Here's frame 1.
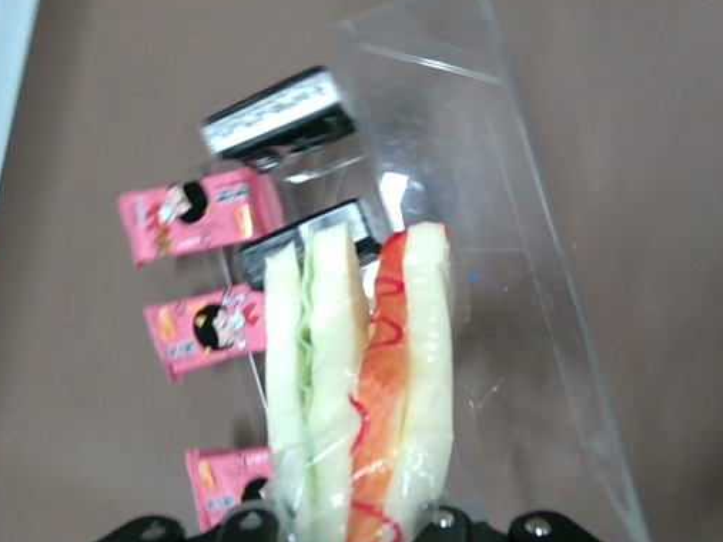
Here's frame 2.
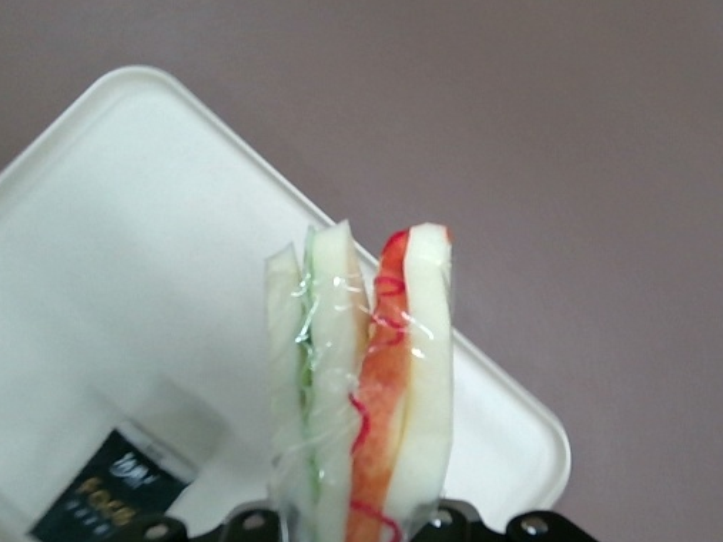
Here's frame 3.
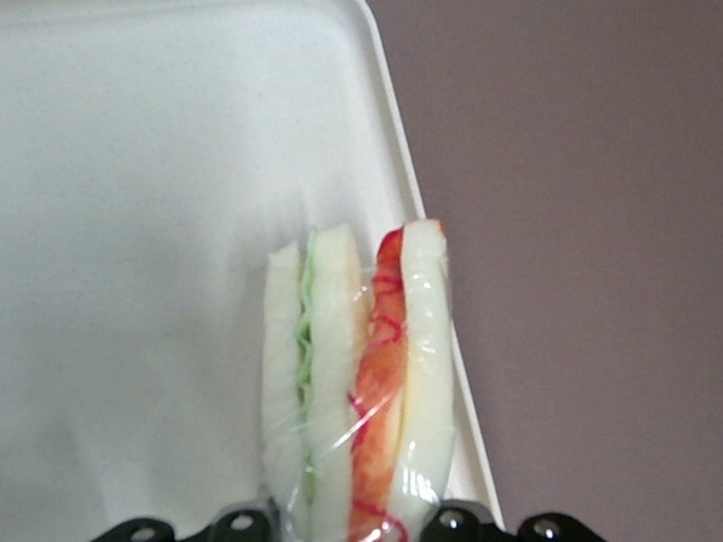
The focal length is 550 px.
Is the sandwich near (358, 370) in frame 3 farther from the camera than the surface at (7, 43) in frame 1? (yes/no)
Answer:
No
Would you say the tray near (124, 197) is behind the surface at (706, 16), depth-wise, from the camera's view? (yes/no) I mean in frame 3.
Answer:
No
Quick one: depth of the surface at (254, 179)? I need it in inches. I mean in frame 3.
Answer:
8.4 in
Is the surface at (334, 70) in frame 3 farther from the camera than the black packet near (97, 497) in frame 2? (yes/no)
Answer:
No
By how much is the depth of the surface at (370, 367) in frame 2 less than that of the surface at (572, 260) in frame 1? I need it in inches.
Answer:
10.2 in
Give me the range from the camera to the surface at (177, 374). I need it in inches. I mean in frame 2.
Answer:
13.4 in
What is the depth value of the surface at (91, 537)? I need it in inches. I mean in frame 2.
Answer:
12.0 in
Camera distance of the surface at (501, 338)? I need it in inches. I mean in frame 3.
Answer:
9.0 in
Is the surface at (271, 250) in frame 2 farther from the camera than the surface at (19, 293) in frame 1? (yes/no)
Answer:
No
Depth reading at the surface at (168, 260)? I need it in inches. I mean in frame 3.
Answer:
8.1 in
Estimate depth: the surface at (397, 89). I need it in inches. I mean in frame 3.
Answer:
9.1 in
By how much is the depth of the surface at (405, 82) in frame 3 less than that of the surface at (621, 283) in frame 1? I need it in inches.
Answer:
6.1 in
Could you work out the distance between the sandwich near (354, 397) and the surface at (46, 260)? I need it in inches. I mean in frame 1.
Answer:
18.3 in
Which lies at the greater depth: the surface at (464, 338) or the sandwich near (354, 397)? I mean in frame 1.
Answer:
The surface at (464, 338)
